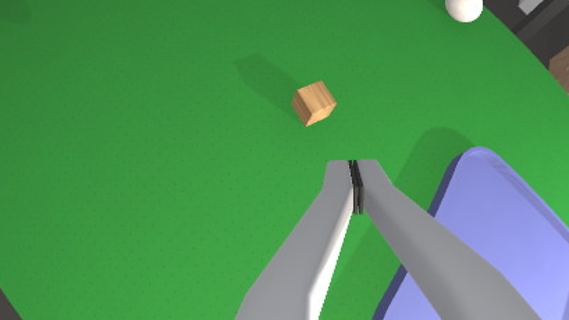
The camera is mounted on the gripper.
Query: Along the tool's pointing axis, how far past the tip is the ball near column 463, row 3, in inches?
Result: 10.9 inches
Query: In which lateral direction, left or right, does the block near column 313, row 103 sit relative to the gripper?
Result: left
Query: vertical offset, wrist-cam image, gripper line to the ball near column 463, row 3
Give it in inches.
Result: up: 5.2 inches
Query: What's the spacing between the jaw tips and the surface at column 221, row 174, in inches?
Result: 5.2 inches
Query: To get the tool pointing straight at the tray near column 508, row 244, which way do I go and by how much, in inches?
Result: right: 7.4 inches; down: 5.3 inches
